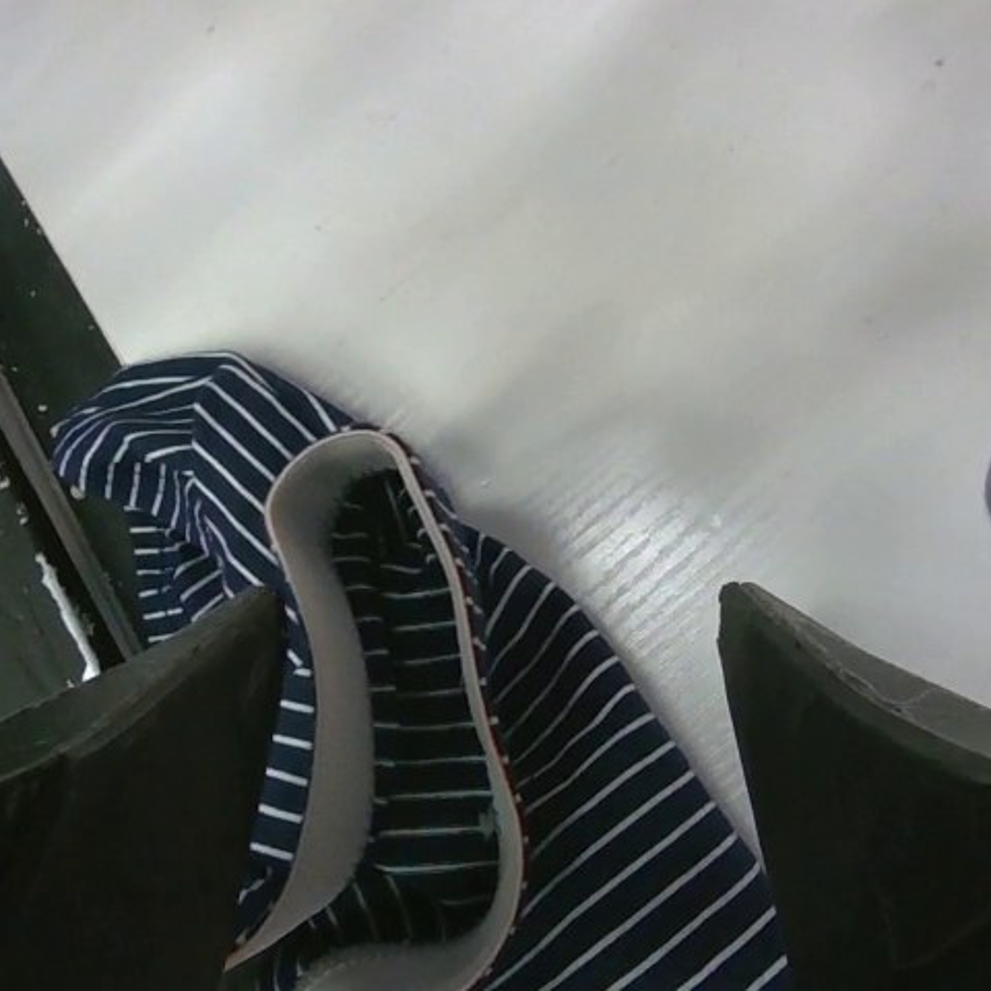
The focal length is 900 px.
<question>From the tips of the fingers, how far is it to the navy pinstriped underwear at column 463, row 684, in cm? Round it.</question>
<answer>4 centimetres</answer>
